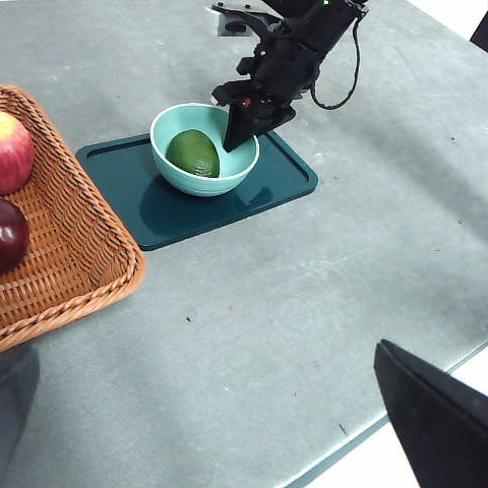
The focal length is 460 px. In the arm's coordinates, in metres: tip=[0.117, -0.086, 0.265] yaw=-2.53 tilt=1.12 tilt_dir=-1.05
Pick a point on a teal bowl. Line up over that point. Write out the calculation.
Teal bowl: at (208, 119)
Where the gripper would land: below the picture
Gap right in the picture ≈ 0.032 m
Gap up in the picture ≈ 0.410 m
Picture right, in the arm's axes = (cos(yaw), sin(yaw)) = (cos(-2.53), sin(-2.53)) = (-0.819, -0.574)
Picture up, in the arm's axes = (-sin(yaw), cos(yaw)) = (0.574, -0.819)
Move = gap right × picture right + gap up × picture up = 0.032 × (-0.819, -0.574) + 0.410 × (0.574, -0.819) = (0.209, -0.354) m
Goal = tip + move = (0.117, -0.086) + (0.209, -0.354) = (0.326, -0.440) m
Distance to move = √(0.209² + (-0.354)²) = 0.411 m
Lined up before moving (within 0.02 m)? 0.411 ≥ 0.02, so no
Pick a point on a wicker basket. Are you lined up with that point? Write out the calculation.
Wicker basket: at (82, 263)
Where the gripper would land: below the picture
Gap right in the picture ≈ -0.078 m
Gap up in the picture ≈ 0.216 m
Picture right, in the arm's axes = (cos(yaw), sin(yaw)) = (cos(-2.53), sin(-2.53)) = (-0.819, -0.574)
Picture up, in the arm's axes = (-sin(yaw), cos(yaw)) = (0.574, -0.819)
Move = gap right × picture right + gap up × picture up = -0.078 × (-0.819, -0.574) + 0.216 × (0.574, -0.819) = (0.188, -0.132) m
Goal = tip + move = (0.117, -0.086) + (0.188, -0.132) = (0.305, -0.218) m
Distance to move = √(0.188² + (-0.132)²) = 0.230 m
Lined up (within 0.02 m)? 0.230 ≥ 0.02, so no
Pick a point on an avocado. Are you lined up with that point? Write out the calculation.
Avocado: at (191, 153)
Where the gripper would land: below the picture
Gap right in the picture ≈ 0.014 m
Gap up in the picture ≈ 0.351 m
Picture right, in the arm's axes = (cos(yaw), sin(yaw)) = (cos(-2.53), sin(-2.53)) = (-0.819, -0.574)
Picture up, in the arm's axes = (-sin(yaw), cos(yaw)) = (0.574, -0.819)
Move = gap right × picture right + gap up × picture up = 0.014 × (-0.819, -0.574) + 0.351 × (0.574, -0.819) = (0.190, -0.296) m
Goal = tip + move = (0.117, -0.086) + (0.190, -0.296) = (0.307, -0.382) m
Distance to move = √(0.190² + (-0.296)²) = 0.352 m
Lined up (within 0.02 m)? 0.352 ≥ 0.02, so no
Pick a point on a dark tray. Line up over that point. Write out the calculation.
Dark tray: at (162, 216)
Where the gripper would land: below the picture
Gap right in the picture ≈ -0.010 m
Gap up in the picture ≈ 0.296 m
Picture right, in the arm's axes = (cos(yaw), sin(yaw)) = (cos(-2.53), sin(-2.53)) = (-0.819, -0.574)
Picture up, in the arm's axes = (-sin(yaw), cos(yaw)) = (0.574, -0.819)
Move = gap right × picture right + gap up × picture up = -0.010 × (-0.819, -0.574) + 0.296 × (0.574, -0.819) = (0.178, -0.237) m
Goal = tip + move = (0.117, -0.086) + (0.178, -0.237) = (0.295, -0.323) m
Distance to move = √(0.178² + (-0.237)²) = 0.296 m
Lined up before moving (within 0.02 m)? 0.296 ≥ 0.02, so no
